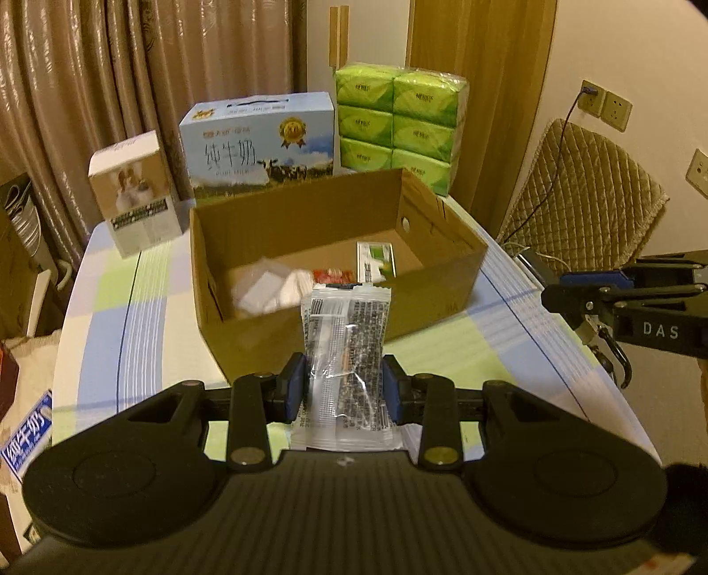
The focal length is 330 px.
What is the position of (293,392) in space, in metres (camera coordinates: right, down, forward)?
(-0.018, 0.039, 0.109)

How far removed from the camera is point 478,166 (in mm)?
889

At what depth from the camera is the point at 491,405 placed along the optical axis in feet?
0.263

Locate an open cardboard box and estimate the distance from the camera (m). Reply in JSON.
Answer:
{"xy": [248, 336], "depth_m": 0.308}

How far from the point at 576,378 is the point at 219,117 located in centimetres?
69.7

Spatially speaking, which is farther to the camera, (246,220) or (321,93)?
(321,93)

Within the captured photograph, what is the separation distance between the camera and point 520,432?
0.063 metres

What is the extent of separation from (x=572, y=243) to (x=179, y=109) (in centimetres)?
151.3

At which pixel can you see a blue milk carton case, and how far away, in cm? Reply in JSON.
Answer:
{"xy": [261, 142], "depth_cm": 52.5}

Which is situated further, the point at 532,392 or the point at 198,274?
the point at 532,392

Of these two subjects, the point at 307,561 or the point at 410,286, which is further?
the point at 410,286

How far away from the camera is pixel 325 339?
149 mm

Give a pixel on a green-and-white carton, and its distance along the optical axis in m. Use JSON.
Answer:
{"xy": [376, 260], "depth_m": 0.490}

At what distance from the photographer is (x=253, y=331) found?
0.304 m

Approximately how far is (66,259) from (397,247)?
166.8 centimetres

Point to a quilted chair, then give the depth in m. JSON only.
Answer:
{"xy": [584, 195], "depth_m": 0.702}

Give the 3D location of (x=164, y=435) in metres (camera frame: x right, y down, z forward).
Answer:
(-0.041, 0.035, 0.060)

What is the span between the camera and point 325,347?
14.7 cm

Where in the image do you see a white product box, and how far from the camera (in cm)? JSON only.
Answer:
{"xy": [137, 190], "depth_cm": 46.1}

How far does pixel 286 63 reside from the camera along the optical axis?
3.833 ft

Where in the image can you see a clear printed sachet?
(345, 341)

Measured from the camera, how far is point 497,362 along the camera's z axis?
0.407 metres

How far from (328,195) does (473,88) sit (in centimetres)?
54.5
